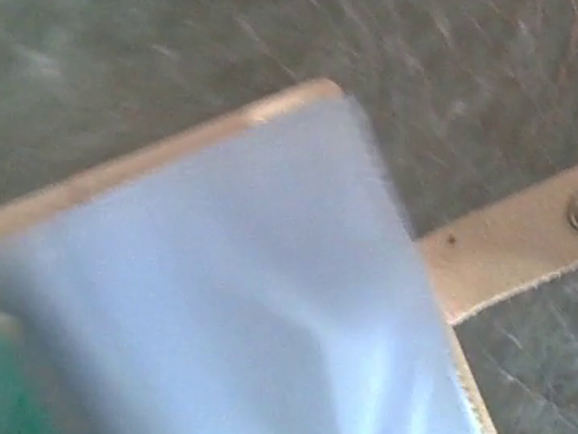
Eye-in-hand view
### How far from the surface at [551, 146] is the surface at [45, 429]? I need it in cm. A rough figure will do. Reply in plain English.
The distance from the surface at [45, 429] to the surface at [551, 146] is 15 centimeters.

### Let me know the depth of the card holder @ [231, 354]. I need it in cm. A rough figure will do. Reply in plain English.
The card holder @ [231, 354] lies at roughly 11 centimeters from the camera.

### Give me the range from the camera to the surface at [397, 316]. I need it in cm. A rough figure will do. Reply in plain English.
From the look of it, the surface at [397, 316] is 13 centimeters from the camera.

